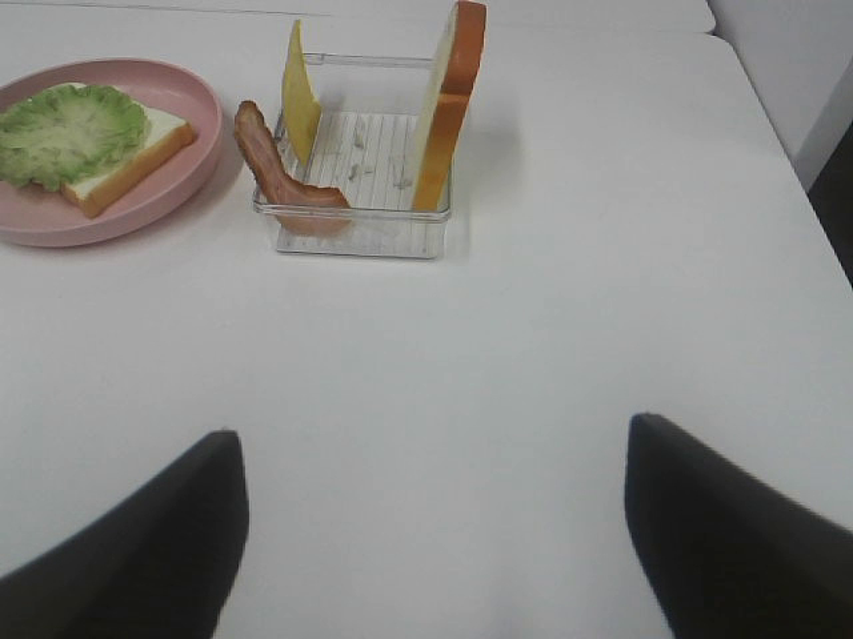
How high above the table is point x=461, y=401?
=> Approximately 0.0 cm
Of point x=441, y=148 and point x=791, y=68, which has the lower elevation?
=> Point x=791, y=68
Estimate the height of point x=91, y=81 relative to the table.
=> Approximately 1.7 cm
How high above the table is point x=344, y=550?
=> Approximately 0.0 cm
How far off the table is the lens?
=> Approximately 35.0 cm
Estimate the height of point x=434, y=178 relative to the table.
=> Approximately 4.3 cm
